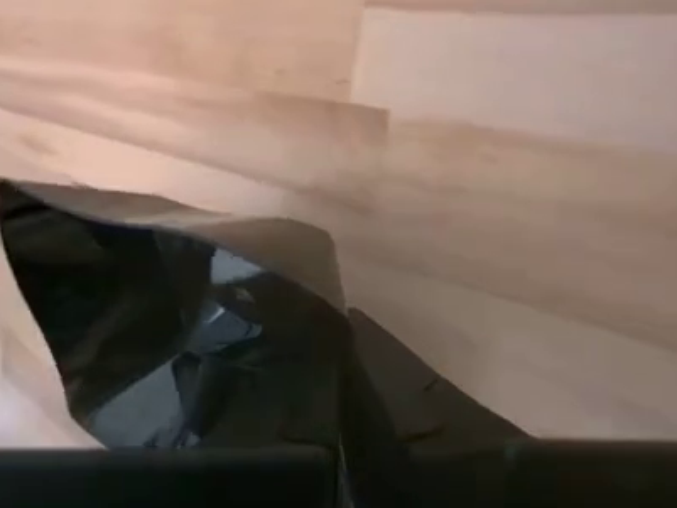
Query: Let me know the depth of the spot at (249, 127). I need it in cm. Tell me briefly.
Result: Around 15.8 cm.
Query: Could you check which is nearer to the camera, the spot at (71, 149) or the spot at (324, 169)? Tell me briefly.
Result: The spot at (324, 169).
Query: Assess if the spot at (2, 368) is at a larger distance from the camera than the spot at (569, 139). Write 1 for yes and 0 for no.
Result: 1
